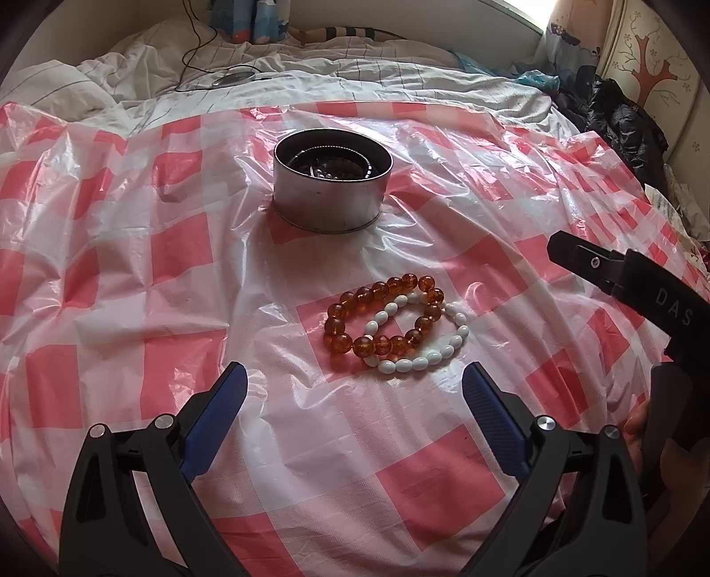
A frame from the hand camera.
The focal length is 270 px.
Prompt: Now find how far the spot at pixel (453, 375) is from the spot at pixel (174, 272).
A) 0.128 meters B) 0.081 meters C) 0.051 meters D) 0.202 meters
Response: D

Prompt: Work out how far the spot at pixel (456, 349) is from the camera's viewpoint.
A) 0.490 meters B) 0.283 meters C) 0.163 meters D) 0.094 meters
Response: C

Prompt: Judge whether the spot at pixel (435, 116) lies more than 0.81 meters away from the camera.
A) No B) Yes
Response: A

